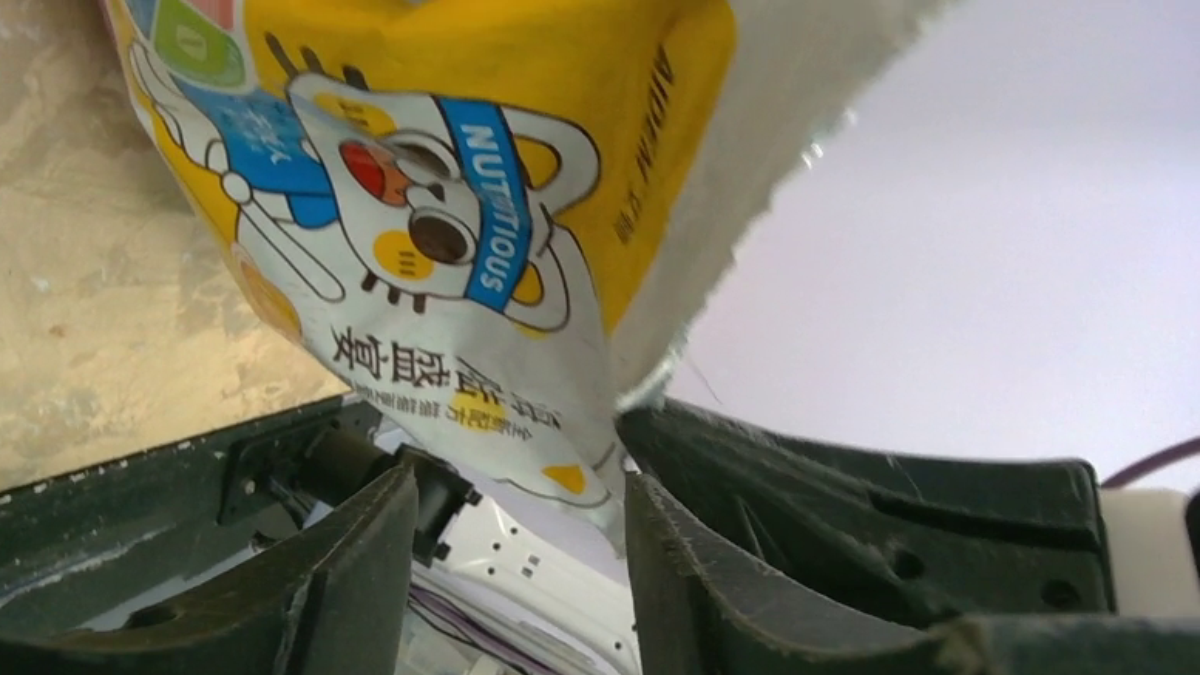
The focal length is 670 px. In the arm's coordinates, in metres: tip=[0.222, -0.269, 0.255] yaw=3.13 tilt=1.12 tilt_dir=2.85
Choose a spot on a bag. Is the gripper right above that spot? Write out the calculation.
Bag: at (479, 170)
Where the gripper would land: left of the picture
Error right in the picture ≈ 0.072 m
Error up in the picture ≈ 0.007 m
Picture right, in the arm's axes = (cos(yaw), sin(yaw)) = (cos(3.13), sin(3.13)) = (-1.000, 0.012)
Picture up, in the arm's axes = (-sin(yaw), cos(yaw)) = (-0.012, -1.000)
Move = error right × picture right + error up × picture up = 0.072 × (-1.000, 0.012) + 0.007 × (-0.012, -1.000) = (-0.072, -0.006) m
New position = tip + move = (0.222, -0.269) + (-0.072, -0.006) = (0.150, -0.275) m
Length of the move = √((-0.072)² + (-0.006)²) = 0.072 m
Lined up (within 0.02 m)? 0.072 ≥ 0.02, so no
